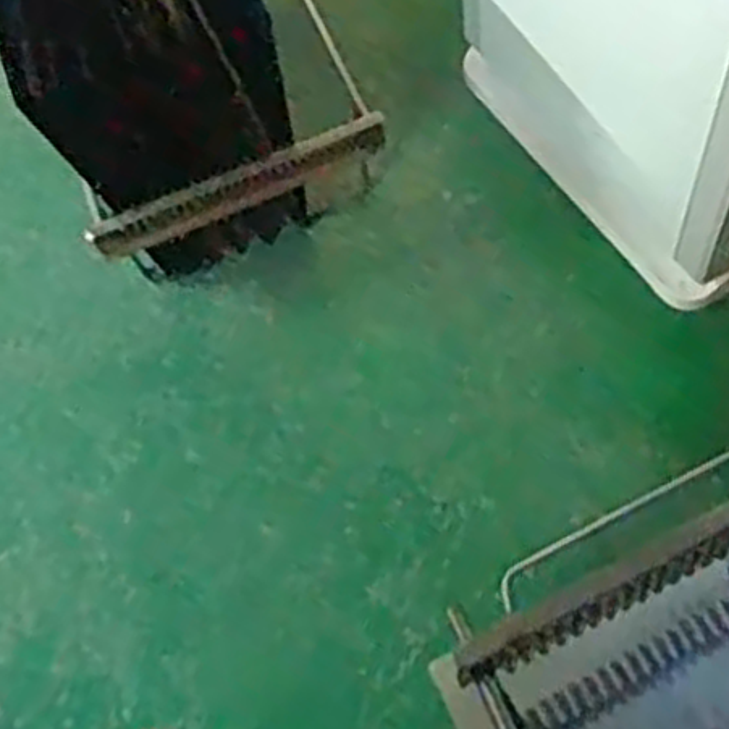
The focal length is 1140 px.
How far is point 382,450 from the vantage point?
1.735 meters

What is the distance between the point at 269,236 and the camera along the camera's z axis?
6.053 ft

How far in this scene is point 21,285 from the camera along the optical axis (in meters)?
1.890

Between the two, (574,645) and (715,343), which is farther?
(715,343)

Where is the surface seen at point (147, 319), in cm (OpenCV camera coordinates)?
(-33.1, -7.6, 182.2)

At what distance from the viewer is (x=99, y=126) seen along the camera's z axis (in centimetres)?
152.8

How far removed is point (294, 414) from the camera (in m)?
1.753

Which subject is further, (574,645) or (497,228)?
(497,228)

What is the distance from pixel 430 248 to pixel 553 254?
20.1cm

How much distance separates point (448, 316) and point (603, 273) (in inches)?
10.40

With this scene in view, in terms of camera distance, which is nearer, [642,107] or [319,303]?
[642,107]

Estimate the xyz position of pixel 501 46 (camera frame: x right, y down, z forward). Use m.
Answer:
(0.227, -0.527, 1.830)

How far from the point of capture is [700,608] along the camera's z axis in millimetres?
1047

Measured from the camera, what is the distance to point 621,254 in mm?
1790

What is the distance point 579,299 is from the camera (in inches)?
70.72

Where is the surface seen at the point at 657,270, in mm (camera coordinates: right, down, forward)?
(458, -146, 1745)

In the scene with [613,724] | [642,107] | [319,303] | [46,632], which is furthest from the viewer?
[319,303]

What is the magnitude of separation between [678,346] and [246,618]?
2.447 feet

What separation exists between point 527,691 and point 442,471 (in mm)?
687

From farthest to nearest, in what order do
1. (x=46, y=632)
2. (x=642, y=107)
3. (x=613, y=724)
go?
(x=46, y=632), (x=642, y=107), (x=613, y=724)

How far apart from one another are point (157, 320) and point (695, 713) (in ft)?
3.501

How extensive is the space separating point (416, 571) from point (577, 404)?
13.46 inches

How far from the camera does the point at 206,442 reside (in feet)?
5.690
